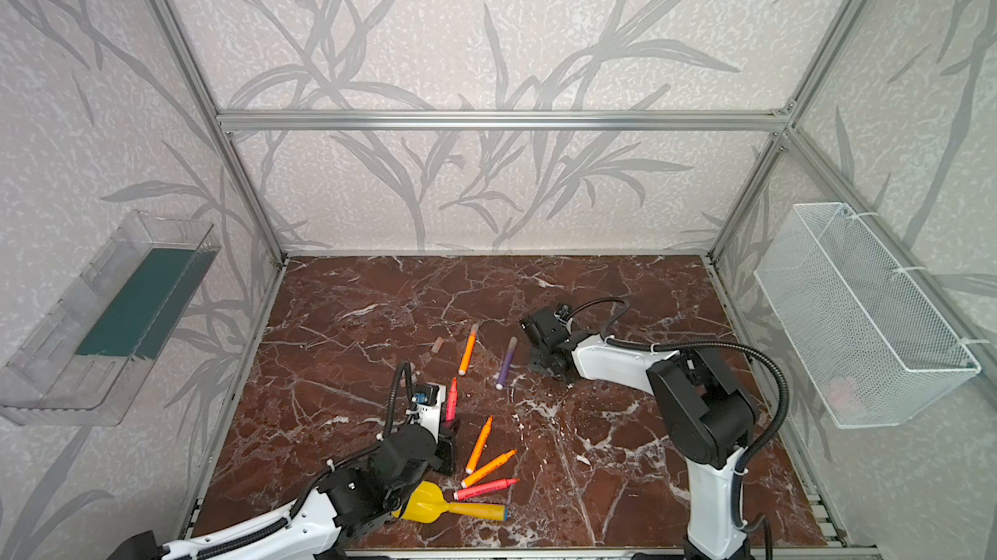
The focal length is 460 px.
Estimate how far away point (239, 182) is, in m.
1.055
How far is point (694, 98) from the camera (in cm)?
95.8
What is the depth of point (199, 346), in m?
0.947
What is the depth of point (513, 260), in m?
1.231
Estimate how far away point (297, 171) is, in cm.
108.1
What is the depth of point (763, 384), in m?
1.034
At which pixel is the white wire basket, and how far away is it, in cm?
(861, 362), 78.5 cm
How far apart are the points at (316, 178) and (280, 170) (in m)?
0.080
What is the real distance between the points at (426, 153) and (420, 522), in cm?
76.6
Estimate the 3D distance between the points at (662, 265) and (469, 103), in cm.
65.7
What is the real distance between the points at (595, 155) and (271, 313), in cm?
85.9
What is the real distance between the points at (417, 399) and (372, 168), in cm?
61.7
